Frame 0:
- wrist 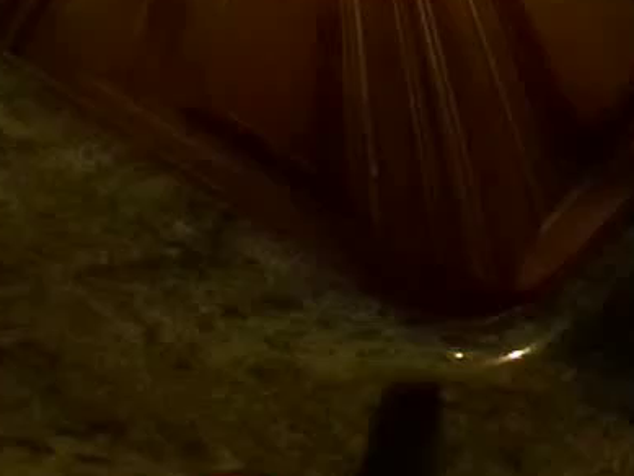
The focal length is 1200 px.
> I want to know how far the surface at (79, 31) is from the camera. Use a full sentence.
From the viewpoint of this photo, the surface at (79, 31) is 617 mm away.
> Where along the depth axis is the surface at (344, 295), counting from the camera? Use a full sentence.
The surface at (344, 295) sits 550 mm from the camera.
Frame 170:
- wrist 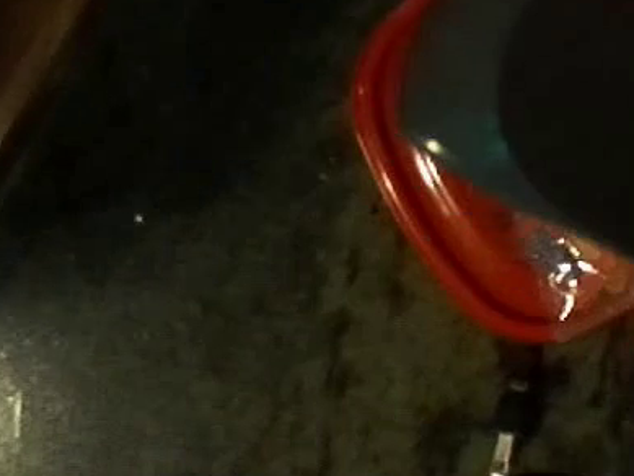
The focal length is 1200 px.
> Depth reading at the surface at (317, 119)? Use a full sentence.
The surface at (317, 119) appears at a camera distance of 496 mm.
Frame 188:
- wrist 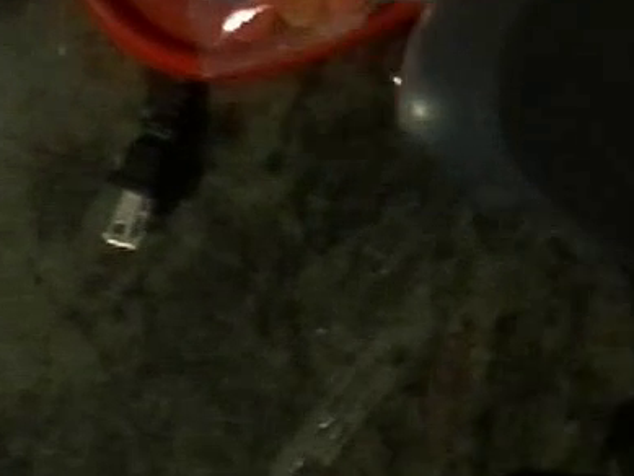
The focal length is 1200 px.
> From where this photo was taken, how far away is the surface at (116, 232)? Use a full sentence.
The distance between the lens and the surface at (116, 232) is 405 mm.
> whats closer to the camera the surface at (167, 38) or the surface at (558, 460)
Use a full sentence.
Checking the surface at (167, 38) against the surface at (558, 460), the one with less depth is the surface at (167, 38).
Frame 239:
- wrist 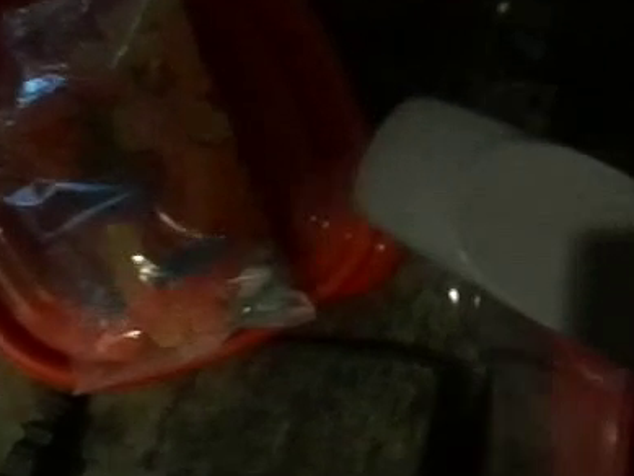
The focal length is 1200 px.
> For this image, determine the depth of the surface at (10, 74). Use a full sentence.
The camera is separated from the surface at (10, 74) by 431 mm.
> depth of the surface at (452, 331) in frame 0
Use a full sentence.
The surface at (452, 331) in frame 0 has a depth from the camera of 564 mm.
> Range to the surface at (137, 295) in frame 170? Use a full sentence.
The image puts the surface at (137, 295) in frame 170 at a depth of 495 mm.
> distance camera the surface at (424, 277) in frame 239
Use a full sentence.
The range from the camera to the surface at (424, 277) in frame 239 is 468 mm.
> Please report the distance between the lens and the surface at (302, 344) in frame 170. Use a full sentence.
The depth at the surface at (302, 344) in frame 170 is 498 mm.
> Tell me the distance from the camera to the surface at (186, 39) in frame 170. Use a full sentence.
Measured from the camera, the surface at (186, 39) in frame 170 is 493 mm away.
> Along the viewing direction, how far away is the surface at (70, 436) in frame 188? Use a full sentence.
Measured from the camera, the surface at (70, 436) in frame 188 is 440 mm away.
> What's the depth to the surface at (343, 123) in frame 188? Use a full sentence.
The camera sees the surface at (343, 123) in frame 188 at a depth of 420 mm.
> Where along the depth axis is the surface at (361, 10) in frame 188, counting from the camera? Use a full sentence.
By my estimate, the surface at (361, 10) in frame 188 is 383 mm from the camera.
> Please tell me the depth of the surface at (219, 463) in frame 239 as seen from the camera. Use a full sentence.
The distance between the camera and the surface at (219, 463) in frame 239 comes out to 469 mm.
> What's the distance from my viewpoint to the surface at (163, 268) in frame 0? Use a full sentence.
The distance between the camera and the surface at (163, 268) in frame 0 comes out to 537 mm.
